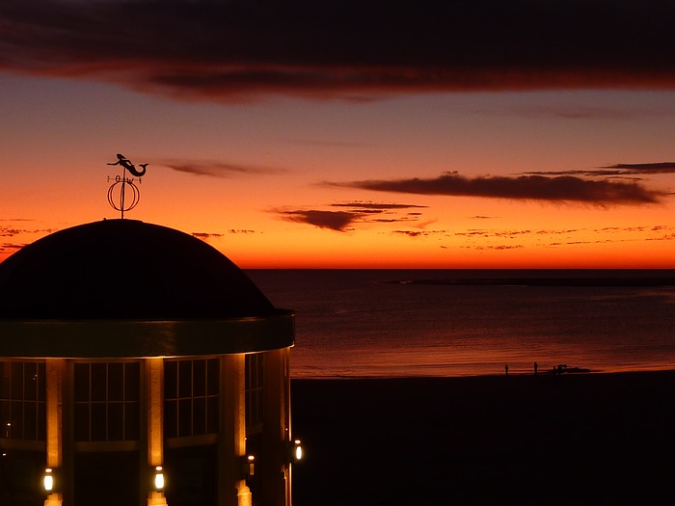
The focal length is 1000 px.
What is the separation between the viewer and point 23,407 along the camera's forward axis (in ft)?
76.4

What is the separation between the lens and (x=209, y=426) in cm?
2371

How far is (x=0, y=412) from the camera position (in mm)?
23486

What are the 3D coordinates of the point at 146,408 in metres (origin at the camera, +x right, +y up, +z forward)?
(-4.29, -3.50, 22.60)

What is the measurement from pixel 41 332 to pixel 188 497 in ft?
16.9

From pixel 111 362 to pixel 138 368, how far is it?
0.70 m

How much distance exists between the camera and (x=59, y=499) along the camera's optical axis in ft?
73.1

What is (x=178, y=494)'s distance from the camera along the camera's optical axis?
77.2 feet

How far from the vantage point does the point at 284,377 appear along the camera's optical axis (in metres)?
25.7

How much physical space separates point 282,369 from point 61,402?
566cm

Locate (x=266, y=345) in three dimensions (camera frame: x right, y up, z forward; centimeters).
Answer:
(-171, -225, 2420)

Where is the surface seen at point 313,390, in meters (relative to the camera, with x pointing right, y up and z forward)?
(-1.86, -10.98, 79.21)

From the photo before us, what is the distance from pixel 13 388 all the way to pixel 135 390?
9.34 ft

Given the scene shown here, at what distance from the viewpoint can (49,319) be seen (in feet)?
73.9

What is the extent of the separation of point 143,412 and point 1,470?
3814mm

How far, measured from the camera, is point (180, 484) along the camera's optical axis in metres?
23.6

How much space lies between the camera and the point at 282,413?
1005 inches

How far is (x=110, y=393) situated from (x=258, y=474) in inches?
182
